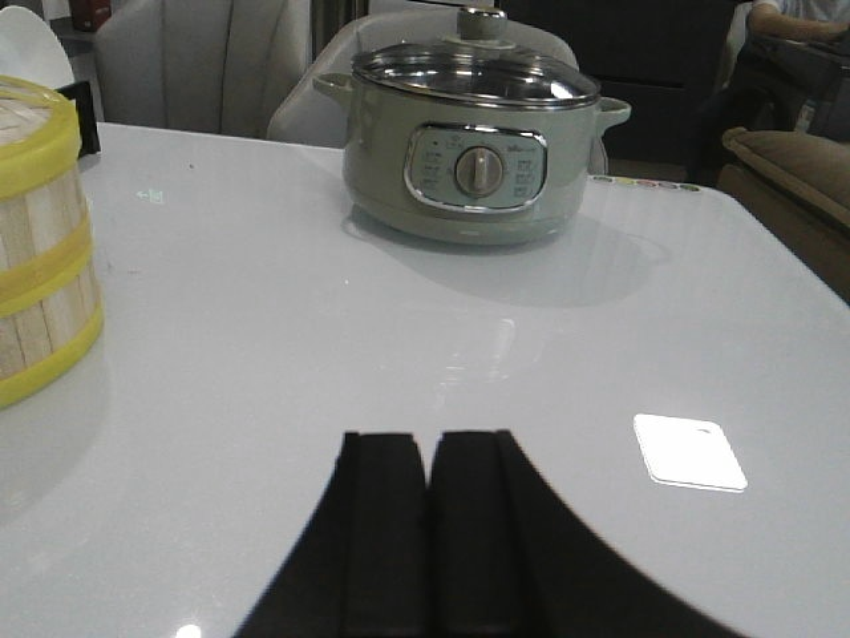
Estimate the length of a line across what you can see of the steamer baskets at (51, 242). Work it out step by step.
Real span ≈ 18.8 cm
Edges: (51, 89), (51, 382)
Span in pixels = 382 − 89 = 293 px
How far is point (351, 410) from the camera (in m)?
0.394
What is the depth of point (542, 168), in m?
0.565
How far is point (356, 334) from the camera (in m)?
0.470
